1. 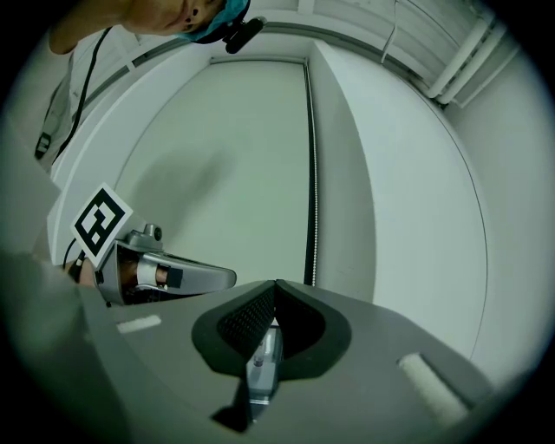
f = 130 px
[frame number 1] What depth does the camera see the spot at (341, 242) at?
0.228 m
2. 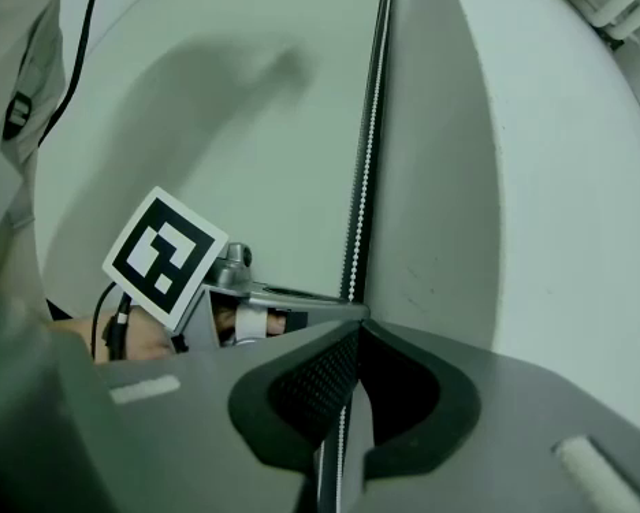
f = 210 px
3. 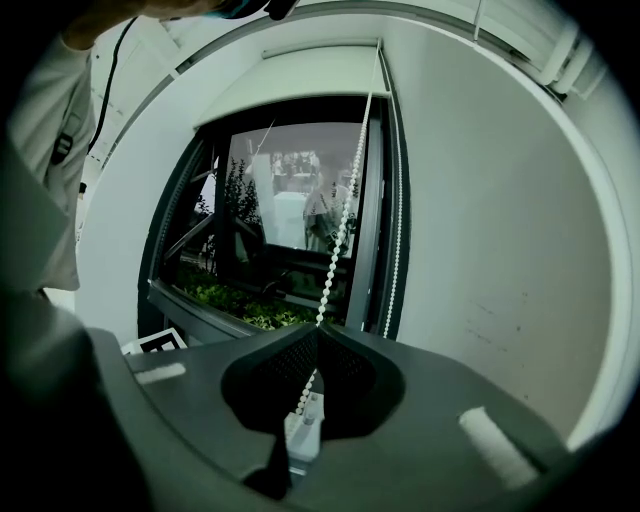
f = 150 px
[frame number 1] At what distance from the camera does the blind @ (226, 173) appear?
0.333 m
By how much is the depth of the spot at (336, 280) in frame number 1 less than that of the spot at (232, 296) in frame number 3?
0.611 m
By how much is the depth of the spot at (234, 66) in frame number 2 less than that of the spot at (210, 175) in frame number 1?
0.095 m
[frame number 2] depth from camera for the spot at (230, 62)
0.233 m
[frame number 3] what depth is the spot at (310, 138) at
0.497 m
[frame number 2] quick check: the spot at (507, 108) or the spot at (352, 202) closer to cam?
The spot at (507, 108)
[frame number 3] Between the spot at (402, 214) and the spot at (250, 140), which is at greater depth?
The spot at (250, 140)
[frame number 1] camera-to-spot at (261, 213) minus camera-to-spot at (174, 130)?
-0.058 m
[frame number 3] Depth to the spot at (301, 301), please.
0.653 m
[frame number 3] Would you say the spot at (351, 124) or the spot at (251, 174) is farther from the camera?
The spot at (251, 174)
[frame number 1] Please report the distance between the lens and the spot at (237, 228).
0.298 m
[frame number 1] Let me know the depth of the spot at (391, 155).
0.158 m
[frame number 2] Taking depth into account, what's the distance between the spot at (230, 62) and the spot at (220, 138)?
0.148 m
